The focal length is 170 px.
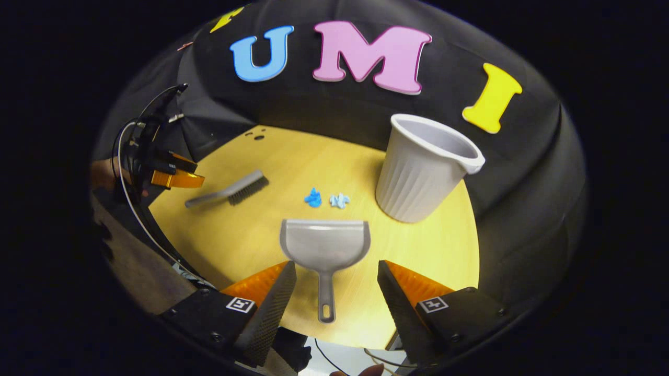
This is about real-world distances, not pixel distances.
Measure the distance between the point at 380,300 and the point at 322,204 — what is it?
0.986ft

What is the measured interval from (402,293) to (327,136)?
0.76 m

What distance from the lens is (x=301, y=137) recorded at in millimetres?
757

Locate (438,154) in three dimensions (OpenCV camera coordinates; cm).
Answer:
(17.1, -7.2, 23.5)

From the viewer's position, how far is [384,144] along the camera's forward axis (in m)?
0.66

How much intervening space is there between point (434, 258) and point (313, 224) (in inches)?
12.24

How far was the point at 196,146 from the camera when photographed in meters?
0.67

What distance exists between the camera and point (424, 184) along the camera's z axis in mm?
300

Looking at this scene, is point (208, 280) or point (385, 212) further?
point (385, 212)

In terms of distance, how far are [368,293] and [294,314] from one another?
0.15 meters

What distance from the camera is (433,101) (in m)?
0.41

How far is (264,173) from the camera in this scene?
527 mm

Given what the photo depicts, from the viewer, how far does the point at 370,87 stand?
0.47 meters

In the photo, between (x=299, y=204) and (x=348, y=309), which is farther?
(x=299, y=204)

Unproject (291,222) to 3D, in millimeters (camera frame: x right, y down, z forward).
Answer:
(-103, 82, 378)

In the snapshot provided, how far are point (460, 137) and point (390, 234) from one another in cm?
35.4

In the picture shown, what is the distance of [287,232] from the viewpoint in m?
0.36

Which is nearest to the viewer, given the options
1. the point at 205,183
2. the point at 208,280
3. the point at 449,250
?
the point at 208,280

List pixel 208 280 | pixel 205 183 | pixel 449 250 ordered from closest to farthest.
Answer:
pixel 208 280, pixel 449 250, pixel 205 183

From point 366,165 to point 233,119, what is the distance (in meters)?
0.85

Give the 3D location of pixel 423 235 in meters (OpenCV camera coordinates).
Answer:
(0.227, 0.128, 0.375)

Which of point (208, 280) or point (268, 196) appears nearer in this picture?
point (208, 280)

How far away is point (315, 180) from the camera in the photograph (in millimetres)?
516
